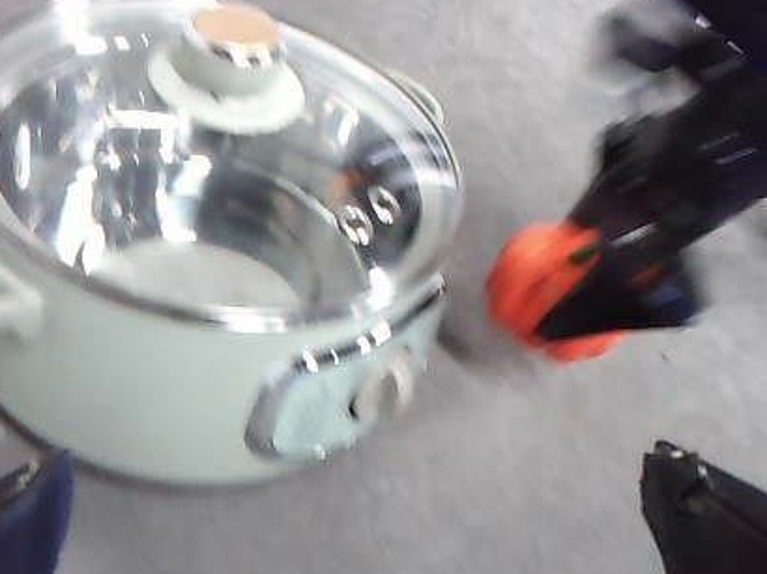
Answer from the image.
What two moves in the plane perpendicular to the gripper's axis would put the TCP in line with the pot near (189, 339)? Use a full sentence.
Move the gripper 2.7 inches to the left and 2.3 inches down.

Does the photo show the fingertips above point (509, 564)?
Yes.

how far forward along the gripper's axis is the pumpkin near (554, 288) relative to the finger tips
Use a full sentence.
The pumpkin near (554, 288) lies ahead of the gripper tips, along the gripper axis, by 12.6 inches.

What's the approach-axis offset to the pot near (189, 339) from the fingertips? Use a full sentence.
In the pointing direction, the distance still to close between the jaws and the pot near (189, 339) is 7.6 inches.

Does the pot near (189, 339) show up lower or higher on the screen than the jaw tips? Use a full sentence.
In the image, the pot near (189, 339) appears higher than the jaw tips.

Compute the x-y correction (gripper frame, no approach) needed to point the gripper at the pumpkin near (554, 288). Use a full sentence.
It's 4.1 inches to the right and 3.3 inches down in the gripper's frame.

